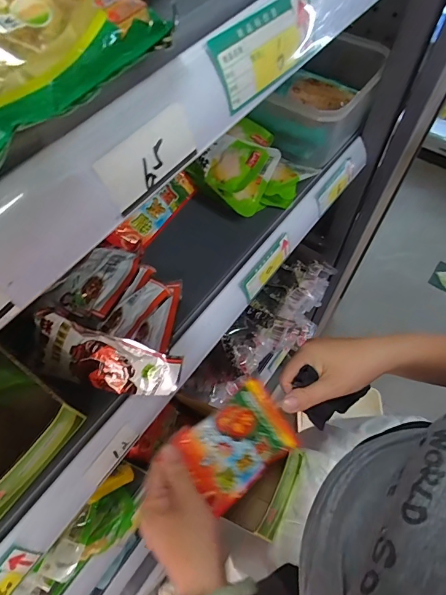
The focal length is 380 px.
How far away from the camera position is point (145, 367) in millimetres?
337

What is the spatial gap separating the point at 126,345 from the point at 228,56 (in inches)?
9.04

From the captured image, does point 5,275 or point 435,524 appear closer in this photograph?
point 5,275

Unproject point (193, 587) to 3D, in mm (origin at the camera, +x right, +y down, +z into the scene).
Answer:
(-24, 236, 311)

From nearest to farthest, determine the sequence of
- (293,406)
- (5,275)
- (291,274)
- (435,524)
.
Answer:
(5,275), (435,524), (293,406), (291,274)

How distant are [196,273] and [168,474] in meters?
0.212

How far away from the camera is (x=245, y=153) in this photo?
459 mm

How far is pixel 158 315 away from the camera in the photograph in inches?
15.49

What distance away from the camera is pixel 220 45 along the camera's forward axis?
0.639ft

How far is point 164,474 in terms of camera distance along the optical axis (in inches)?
14.47

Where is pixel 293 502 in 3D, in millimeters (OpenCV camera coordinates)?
(83, 242, 452)

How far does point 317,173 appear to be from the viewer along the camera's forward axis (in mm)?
475

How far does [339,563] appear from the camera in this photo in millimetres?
329

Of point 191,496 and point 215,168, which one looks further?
point 215,168

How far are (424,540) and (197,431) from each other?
0.724 ft

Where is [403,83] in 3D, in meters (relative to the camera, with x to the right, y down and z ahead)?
(0.306, -0.364, 0.650)

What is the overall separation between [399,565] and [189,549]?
0.175m

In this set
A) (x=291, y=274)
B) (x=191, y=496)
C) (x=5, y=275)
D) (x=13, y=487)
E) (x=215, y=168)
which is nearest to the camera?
(x=5, y=275)

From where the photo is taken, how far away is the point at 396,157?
2.774ft

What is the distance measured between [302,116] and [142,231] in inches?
8.98

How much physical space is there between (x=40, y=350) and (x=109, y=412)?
0.277ft

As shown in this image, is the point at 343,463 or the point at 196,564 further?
the point at 343,463

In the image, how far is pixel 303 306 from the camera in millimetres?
708
